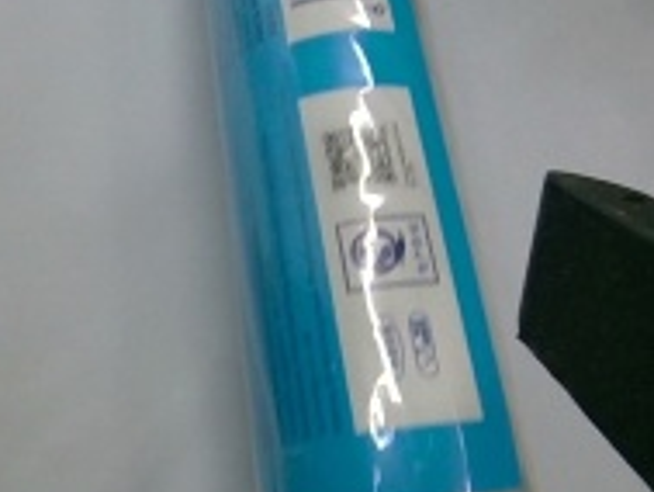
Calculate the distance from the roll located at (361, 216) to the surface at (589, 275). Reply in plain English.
Best guess: 70 millimeters.

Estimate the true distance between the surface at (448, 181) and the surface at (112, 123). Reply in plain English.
107 millimeters or so.

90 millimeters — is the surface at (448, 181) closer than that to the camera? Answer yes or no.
No.

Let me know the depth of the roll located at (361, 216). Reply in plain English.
Somewhere near 163 millimeters.

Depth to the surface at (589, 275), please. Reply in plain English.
Looks like 99 millimeters.

